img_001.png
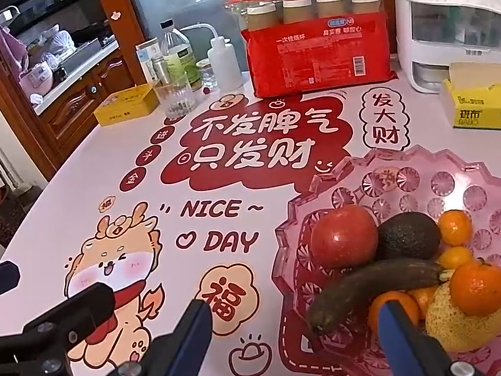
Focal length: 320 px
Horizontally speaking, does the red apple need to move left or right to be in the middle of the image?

left

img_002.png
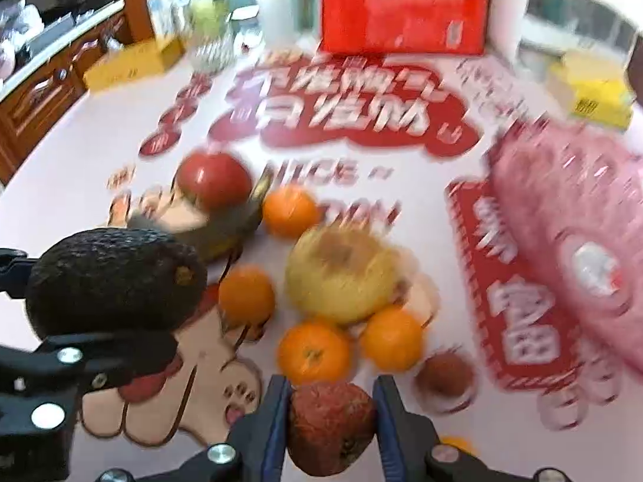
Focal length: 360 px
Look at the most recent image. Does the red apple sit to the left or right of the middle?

left

